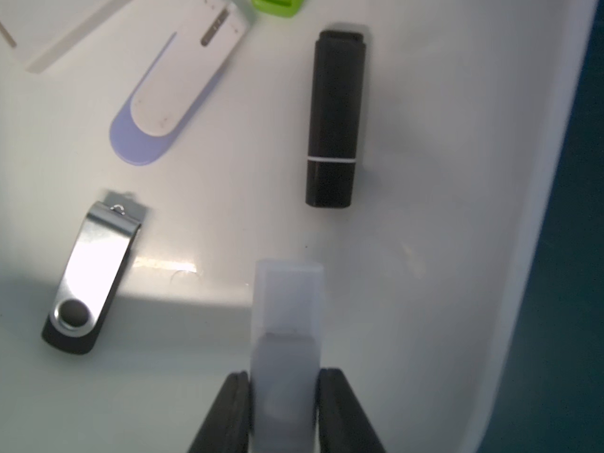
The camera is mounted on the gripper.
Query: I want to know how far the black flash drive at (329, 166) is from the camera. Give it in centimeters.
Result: About 12.5 centimeters.
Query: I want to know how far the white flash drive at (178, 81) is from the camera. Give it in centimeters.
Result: About 11.3 centimeters.
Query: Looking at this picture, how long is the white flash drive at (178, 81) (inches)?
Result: About 2.5 inches.
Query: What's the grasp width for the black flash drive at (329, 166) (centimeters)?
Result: About 1.9 centimeters.
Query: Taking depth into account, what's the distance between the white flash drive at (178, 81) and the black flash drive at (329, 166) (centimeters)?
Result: About 6.3 centimeters.
